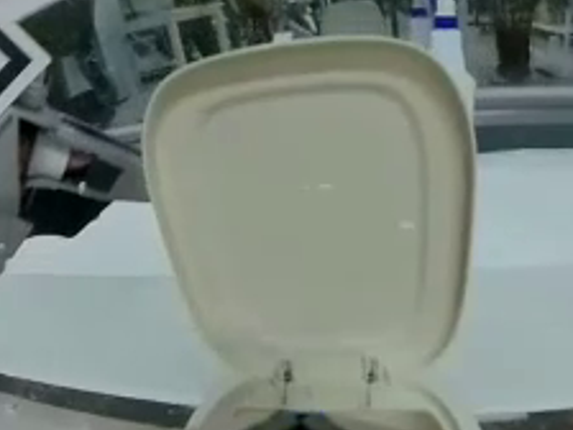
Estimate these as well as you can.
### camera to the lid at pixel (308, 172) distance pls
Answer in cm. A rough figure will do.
~22 centimeters.

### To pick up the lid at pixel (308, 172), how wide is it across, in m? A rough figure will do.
~0.19 meters.

